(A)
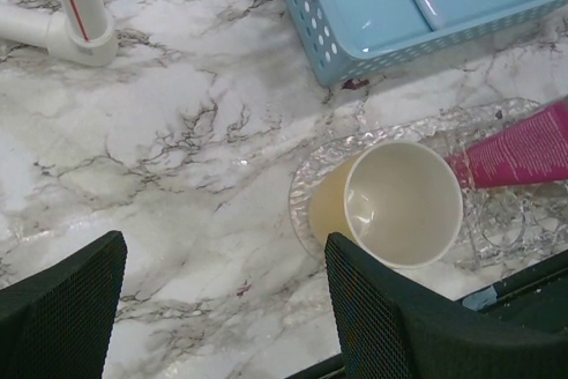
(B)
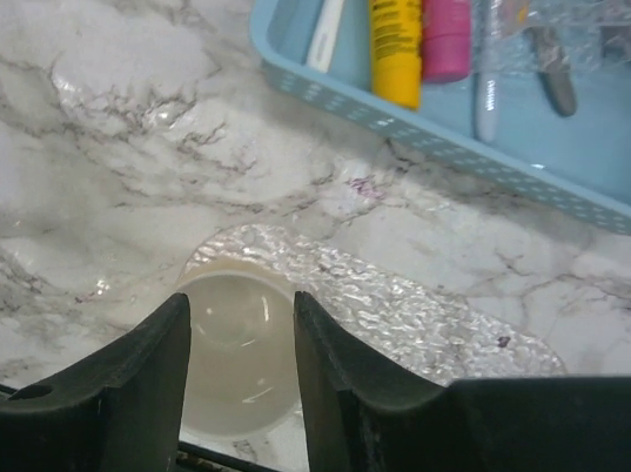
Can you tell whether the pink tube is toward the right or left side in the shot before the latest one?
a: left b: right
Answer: b
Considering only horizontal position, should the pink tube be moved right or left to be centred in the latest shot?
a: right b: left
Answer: b
